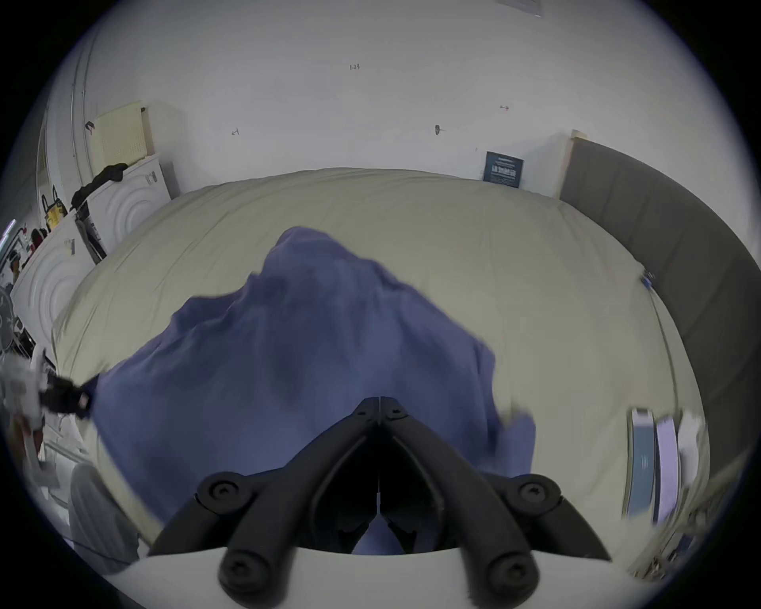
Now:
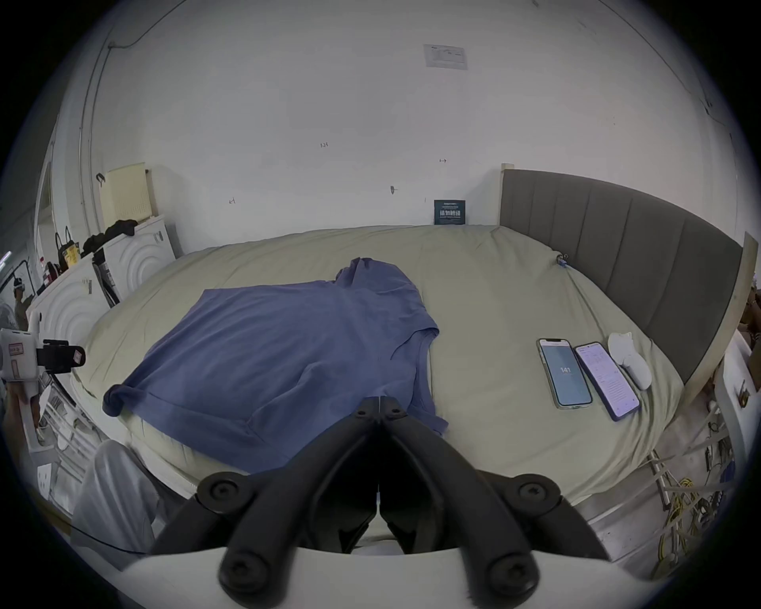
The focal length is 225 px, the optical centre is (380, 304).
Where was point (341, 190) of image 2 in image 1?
[371, 122]
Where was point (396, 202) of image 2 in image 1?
[438, 147]
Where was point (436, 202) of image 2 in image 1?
[489, 155]
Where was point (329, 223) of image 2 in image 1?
[352, 161]
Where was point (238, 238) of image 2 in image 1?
[240, 175]
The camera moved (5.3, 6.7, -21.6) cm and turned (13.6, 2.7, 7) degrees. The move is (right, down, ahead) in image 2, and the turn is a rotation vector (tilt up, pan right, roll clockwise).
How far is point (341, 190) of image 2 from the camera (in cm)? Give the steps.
In image 1: (371, 122)
Lens distortion: too large to triangulate
Depth ~ 111.8 cm
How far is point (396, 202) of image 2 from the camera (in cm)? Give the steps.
In image 1: (438, 147)
Lens distortion: too large to triangulate
Depth ~ 115.0 cm
